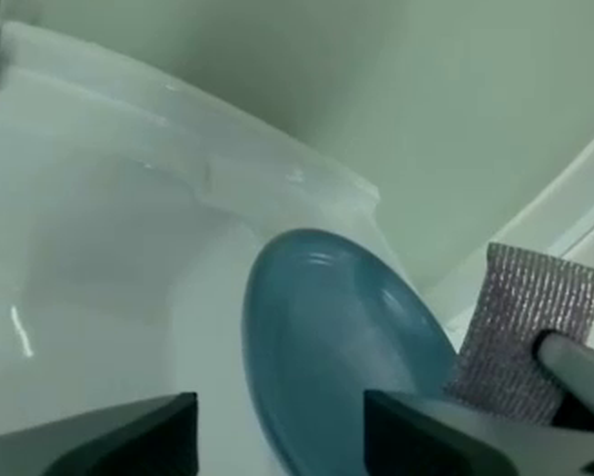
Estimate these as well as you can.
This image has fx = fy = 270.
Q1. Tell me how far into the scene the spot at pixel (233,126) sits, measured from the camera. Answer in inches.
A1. 11.4 in

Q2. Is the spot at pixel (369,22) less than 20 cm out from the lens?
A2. no

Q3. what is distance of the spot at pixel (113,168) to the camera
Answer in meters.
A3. 0.198 m

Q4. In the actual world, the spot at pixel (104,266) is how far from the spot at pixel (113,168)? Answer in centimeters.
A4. 9.1 cm

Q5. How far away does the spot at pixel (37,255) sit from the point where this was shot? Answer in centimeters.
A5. 18.0 cm

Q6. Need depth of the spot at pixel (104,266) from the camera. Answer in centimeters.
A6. 21.9 cm

